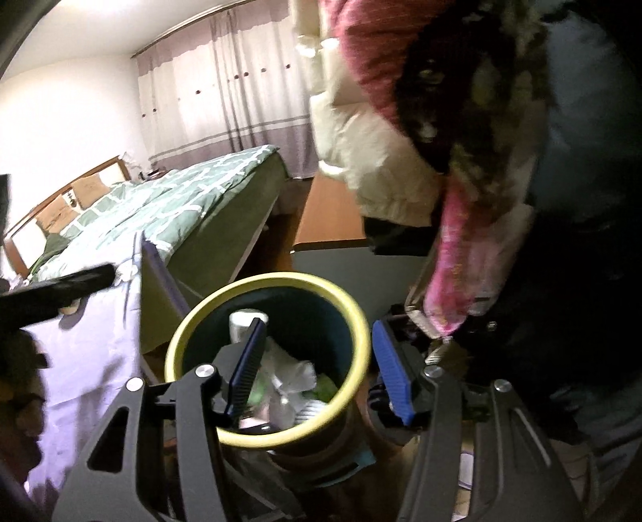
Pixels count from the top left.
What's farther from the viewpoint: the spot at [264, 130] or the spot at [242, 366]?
the spot at [264, 130]

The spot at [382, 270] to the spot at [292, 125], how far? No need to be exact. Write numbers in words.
two hundred forty-seven centimetres

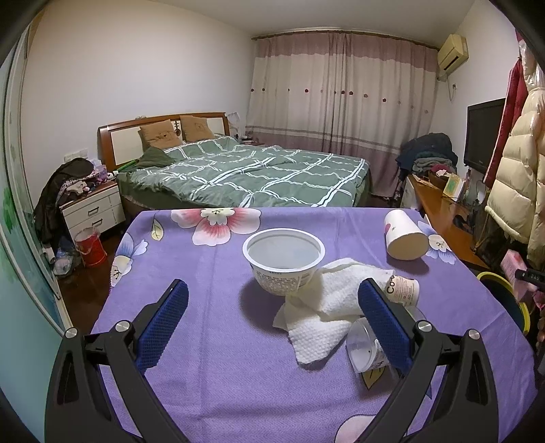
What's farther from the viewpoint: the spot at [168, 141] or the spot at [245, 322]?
the spot at [168, 141]

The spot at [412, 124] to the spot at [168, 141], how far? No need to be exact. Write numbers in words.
three hundred fourteen centimetres

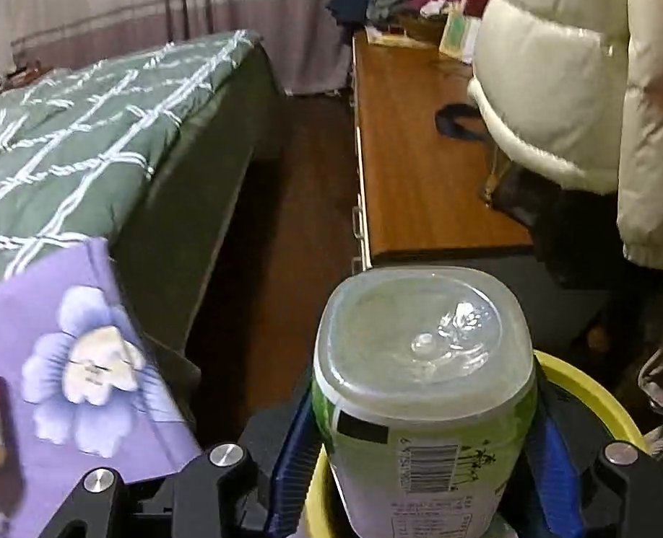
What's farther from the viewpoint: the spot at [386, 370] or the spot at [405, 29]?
the spot at [405, 29]

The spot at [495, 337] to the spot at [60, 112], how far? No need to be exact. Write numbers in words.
one hundred sixty-eight centimetres

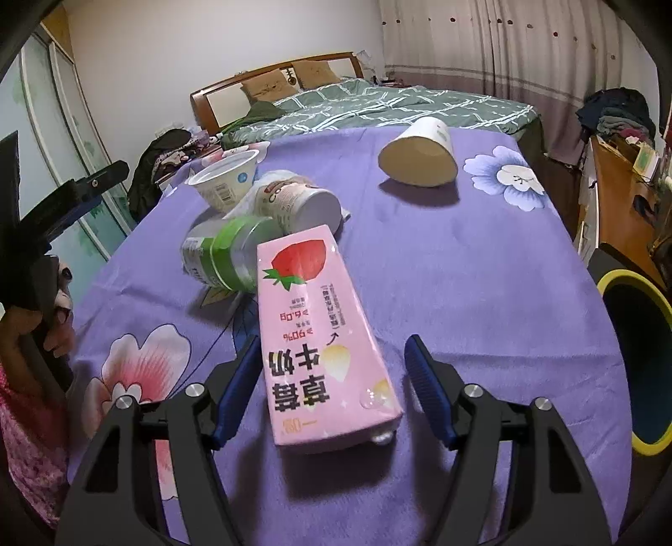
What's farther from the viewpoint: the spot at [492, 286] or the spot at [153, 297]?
the spot at [153, 297]

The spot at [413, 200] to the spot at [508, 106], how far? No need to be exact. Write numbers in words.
one hundred seventy-nine centimetres

